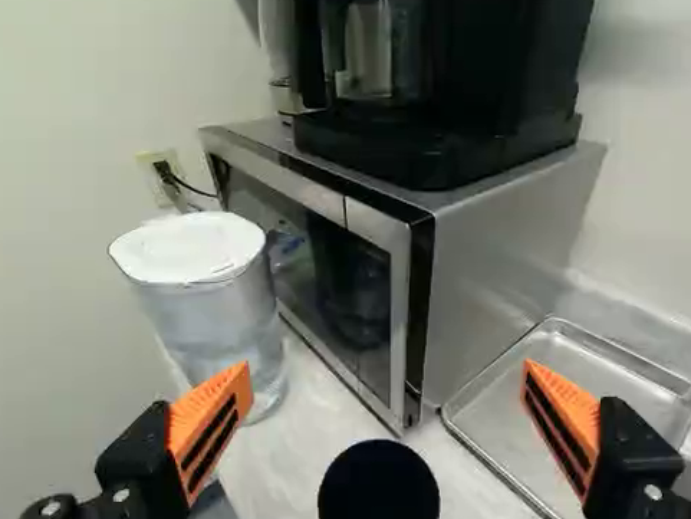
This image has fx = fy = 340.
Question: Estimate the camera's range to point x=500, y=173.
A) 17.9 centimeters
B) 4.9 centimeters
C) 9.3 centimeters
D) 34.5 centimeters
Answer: D)

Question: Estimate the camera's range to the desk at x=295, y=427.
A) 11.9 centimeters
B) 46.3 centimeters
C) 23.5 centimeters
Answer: B)

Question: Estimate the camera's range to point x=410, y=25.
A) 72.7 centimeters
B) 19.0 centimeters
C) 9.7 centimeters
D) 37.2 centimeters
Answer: D)

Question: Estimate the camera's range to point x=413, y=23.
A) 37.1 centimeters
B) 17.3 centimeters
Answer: A)

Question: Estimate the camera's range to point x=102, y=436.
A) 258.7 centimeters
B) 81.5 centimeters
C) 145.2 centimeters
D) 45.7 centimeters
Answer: B)

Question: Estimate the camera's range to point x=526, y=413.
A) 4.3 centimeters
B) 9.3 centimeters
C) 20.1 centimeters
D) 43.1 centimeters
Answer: D)

